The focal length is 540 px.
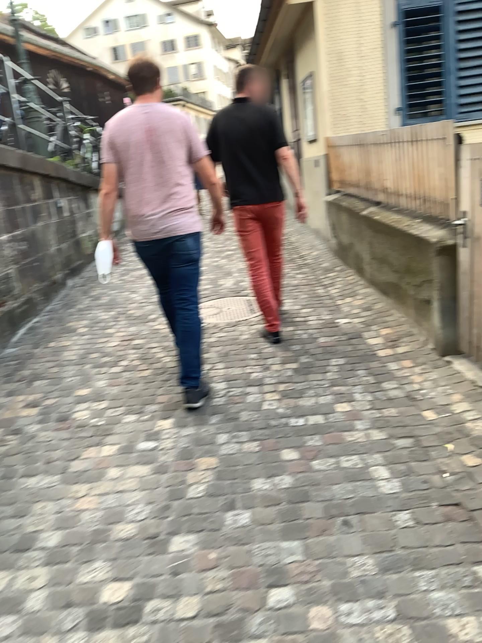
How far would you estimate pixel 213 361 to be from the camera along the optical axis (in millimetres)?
3545

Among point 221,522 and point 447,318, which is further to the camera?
point 447,318

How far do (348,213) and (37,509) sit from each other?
372 cm

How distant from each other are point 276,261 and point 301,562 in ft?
7.67

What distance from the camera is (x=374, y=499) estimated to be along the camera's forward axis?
6.95ft

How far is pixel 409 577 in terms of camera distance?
175 centimetres

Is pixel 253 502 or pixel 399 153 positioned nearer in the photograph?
pixel 253 502

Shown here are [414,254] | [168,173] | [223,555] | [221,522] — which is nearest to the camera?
[223,555]

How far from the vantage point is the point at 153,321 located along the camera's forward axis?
445 centimetres

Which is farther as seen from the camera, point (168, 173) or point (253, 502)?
point (168, 173)

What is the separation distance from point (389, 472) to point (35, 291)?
12.1 feet

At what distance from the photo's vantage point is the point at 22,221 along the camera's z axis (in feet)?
15.7

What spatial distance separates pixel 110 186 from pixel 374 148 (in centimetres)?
222

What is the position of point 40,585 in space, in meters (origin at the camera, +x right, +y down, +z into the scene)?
(-0.70, 0.92, 1.86)

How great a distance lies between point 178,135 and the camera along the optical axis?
2770 mm

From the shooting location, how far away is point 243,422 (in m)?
2.79

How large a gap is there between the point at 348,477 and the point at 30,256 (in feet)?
12.2

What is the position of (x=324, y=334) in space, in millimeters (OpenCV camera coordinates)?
(587, 104, 3850)

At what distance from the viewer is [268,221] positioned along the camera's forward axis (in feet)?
12.1

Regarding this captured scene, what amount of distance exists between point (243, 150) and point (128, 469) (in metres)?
2.14

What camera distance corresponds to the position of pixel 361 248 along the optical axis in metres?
4.68

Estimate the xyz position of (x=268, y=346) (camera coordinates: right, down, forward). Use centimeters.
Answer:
(18, 19, 371)

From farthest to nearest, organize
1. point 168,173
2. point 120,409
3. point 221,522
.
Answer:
1. point 120,409
2. point 168,173
3. point 221,522
